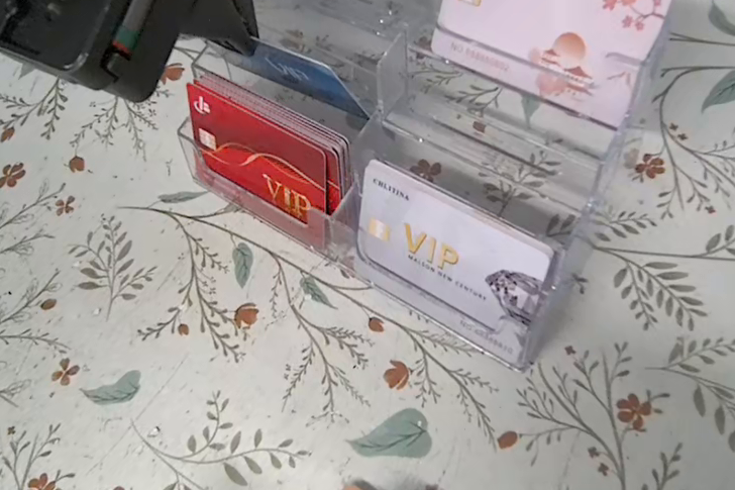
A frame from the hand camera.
Tell me if the blue credit card at (305,79) is up or down from the red card at (257,155) in this photo. Answer in JSON.
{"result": "up"}
Right or left: which way would the white VIP card at (480,264) need to move to be horizontally centred in the frame? Answer in JSON.
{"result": "left"}
Which way in the image, up or down, should the robot move the red card at (257,155) to put it at the white VIP card at (480,264)? Answer in JSON.
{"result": "down"}
With the blue credit card at (305,79) as the goal, is the required motion of the white VIP card at (480,264) to the left or to the right in the image? Answer in JSON.
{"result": "left"}
Without touching the camera, which way should the red card at (257,155) be moved sideways so that it's centred horizontally in the frame? Answer in JSON.
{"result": "right"}
